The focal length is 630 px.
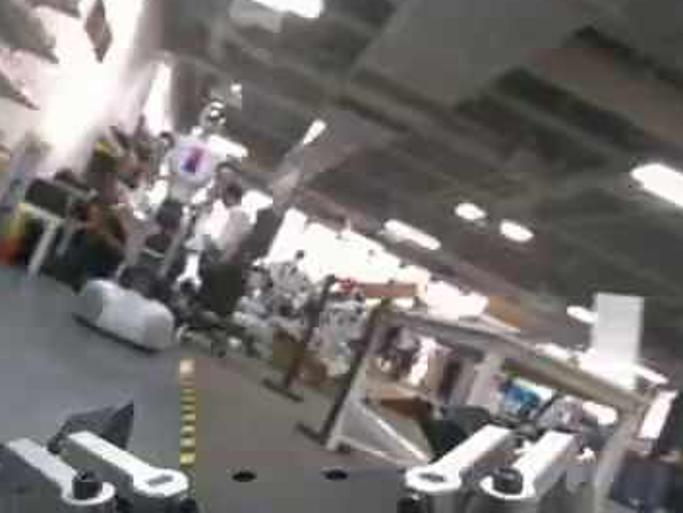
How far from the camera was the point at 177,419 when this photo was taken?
2555 mm

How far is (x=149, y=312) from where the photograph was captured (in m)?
3.961

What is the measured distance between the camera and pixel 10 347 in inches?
93.59

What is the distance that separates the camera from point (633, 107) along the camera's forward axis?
5681mm

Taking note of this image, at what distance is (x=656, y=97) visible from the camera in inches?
223.97

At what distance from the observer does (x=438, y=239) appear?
9.049m

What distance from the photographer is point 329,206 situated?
29.821 feet
